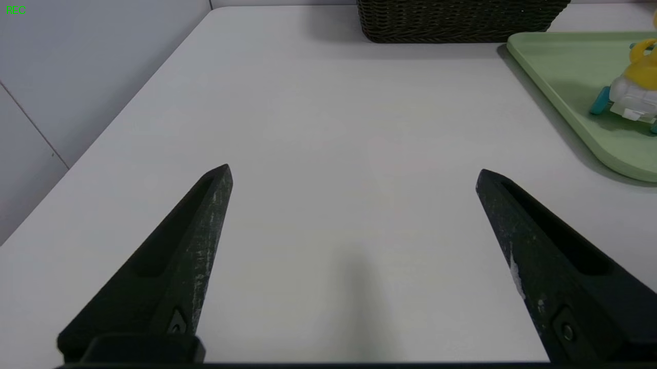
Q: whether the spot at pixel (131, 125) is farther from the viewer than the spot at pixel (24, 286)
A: Yes.
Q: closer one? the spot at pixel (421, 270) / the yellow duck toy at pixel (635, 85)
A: The spot at pixel (421, 270).
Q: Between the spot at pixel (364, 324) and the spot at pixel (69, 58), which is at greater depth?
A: The spot at pixel (69, 58).
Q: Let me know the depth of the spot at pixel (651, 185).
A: Approx. 0.241 m.
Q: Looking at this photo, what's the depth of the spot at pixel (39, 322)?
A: Approx. 0.178 m.
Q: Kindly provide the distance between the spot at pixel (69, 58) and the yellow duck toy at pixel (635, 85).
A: Approx. 0.483 m.
